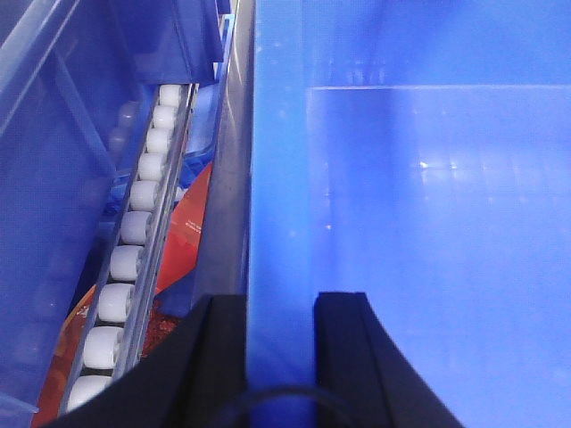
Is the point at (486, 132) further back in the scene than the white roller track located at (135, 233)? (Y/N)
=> N
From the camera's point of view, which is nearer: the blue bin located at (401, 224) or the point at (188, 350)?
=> point at (188, 350)
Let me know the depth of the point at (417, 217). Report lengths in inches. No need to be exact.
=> 11
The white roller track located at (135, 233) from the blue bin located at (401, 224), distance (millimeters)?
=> 244
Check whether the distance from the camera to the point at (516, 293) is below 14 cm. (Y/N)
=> N
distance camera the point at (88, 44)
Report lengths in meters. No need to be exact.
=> 0.34
